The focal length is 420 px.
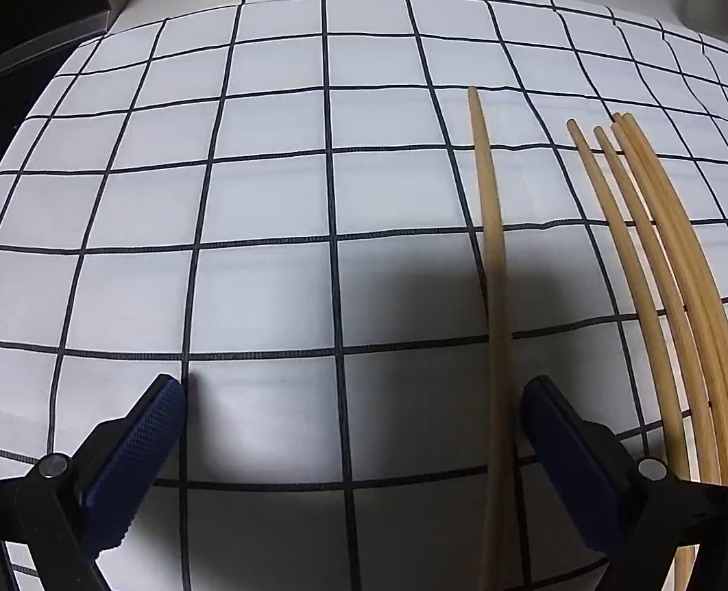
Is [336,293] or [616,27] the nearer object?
[336,293]

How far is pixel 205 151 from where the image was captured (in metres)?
0.155

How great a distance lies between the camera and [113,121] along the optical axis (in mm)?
160

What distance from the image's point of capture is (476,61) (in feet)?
0.595

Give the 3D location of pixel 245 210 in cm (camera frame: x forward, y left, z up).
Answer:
(14.4, 4.2, 3.0)

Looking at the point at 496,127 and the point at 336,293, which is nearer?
the point at 336,293

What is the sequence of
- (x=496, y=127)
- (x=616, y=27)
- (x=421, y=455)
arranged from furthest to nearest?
(x=616, y=27), (x=496, y=127), (x=421, y=455)

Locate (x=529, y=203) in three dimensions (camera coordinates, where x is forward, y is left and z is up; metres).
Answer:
(0.147, -0.062, 0.034)

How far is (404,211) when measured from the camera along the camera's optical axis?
14.4 cm

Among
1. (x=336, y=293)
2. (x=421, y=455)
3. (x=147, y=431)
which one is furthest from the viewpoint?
(x=336, y=293)

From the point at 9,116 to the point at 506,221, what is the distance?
0.297m

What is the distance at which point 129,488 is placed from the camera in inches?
2.95

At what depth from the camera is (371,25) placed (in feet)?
0.609

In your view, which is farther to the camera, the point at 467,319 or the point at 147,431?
the point at 467,319

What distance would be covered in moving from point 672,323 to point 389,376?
0.107 meters

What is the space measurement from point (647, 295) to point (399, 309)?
0.093m

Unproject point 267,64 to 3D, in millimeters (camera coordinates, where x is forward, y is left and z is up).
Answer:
(175, 46, 110)

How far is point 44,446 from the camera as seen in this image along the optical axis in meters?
0.101

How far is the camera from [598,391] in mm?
117

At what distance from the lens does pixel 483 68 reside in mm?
180

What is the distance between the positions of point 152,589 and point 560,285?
0.163 m

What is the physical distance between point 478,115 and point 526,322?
0.095 m

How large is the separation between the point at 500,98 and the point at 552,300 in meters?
0.101
